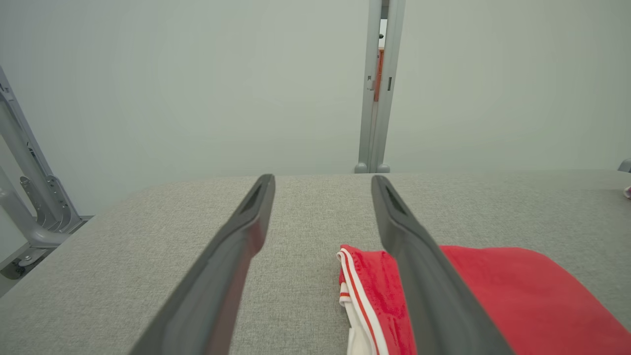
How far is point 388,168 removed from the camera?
0.765m

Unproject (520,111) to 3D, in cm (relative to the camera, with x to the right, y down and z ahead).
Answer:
(60.8, -17.0, 68.7)

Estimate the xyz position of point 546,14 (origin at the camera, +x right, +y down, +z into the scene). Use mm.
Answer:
(588, -393, 571)

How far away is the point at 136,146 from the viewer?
722 mm

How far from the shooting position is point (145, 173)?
30.12 inches

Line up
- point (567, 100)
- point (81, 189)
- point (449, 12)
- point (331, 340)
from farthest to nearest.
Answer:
point (81, 189) → point (567, 100) → point (449, 12) → point (331, 340)

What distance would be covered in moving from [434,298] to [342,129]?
0.675 metres

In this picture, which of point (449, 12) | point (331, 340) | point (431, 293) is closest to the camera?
point (431, 293)

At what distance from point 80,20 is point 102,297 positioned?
2.328 ft

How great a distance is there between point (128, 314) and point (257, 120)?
560 millimetres

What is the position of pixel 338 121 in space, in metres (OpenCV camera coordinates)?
(0.070, -0.141, 0.708)

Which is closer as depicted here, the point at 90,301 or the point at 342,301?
the point at 342,301

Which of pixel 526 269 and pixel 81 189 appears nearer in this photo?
pixel 526 269

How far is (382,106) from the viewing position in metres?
0.681

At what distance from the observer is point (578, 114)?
2.280 ft

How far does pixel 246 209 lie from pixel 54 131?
98.1 centimetres

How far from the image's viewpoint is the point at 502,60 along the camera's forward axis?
24.51 inches

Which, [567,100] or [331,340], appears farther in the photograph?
[567,100]

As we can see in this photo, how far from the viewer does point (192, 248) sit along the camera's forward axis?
11.08 inches

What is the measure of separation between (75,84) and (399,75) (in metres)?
0.888

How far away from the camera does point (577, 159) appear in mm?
770

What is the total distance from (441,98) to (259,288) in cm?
67.8

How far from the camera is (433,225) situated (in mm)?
304
